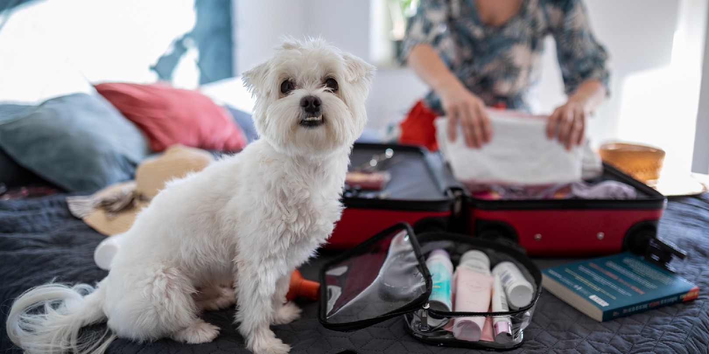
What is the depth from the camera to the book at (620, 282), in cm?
86.8
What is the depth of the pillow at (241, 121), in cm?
210.5
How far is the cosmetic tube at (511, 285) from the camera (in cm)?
78.6
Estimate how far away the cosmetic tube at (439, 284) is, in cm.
79.7
